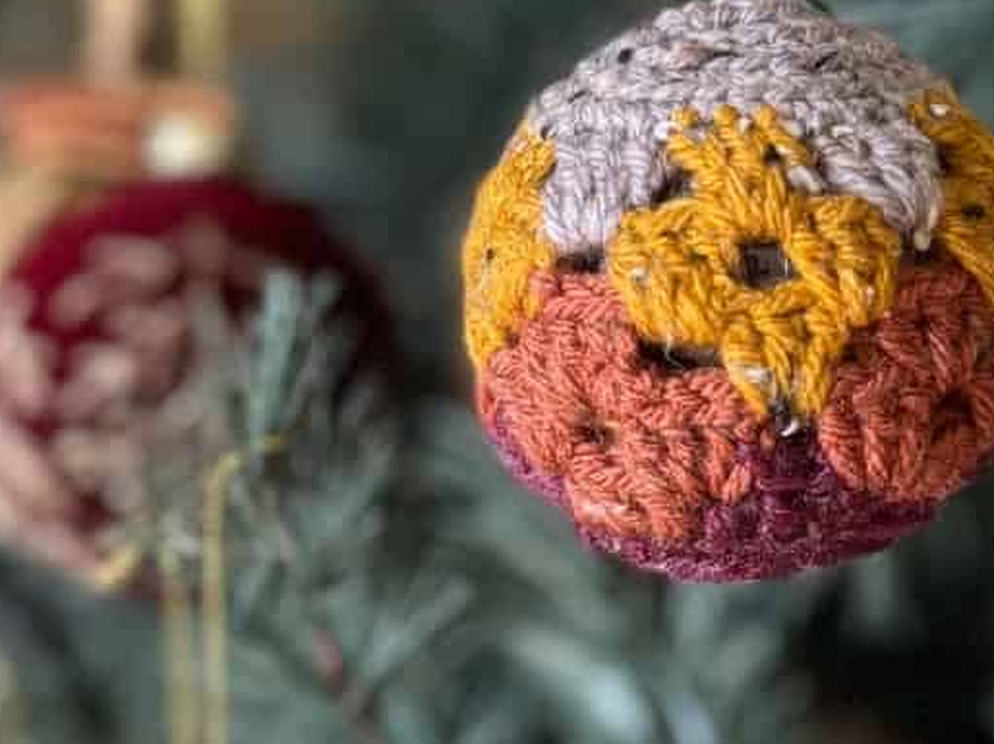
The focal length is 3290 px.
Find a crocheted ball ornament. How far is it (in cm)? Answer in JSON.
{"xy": [749, 290], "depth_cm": 38.9}
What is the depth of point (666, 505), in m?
0.391
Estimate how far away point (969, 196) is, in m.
0.407
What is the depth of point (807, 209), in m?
0.391
